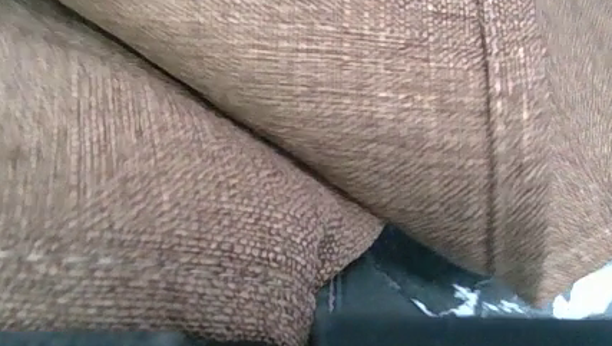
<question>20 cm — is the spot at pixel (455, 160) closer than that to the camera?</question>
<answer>yes</answer>
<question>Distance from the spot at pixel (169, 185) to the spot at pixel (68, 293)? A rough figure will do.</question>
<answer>2 cm</answer>
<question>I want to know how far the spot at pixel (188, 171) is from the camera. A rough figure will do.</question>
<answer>10 cm</answer>
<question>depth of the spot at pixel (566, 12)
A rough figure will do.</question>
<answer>18 cm</answer>
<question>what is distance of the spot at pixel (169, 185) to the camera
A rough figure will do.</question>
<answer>9 cm</answer>
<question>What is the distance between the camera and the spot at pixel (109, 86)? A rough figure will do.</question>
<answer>11 cm</answer>
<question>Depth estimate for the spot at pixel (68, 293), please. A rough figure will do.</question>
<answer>8 cm</answer>
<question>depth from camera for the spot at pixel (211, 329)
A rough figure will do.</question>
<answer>8 cm</answer>
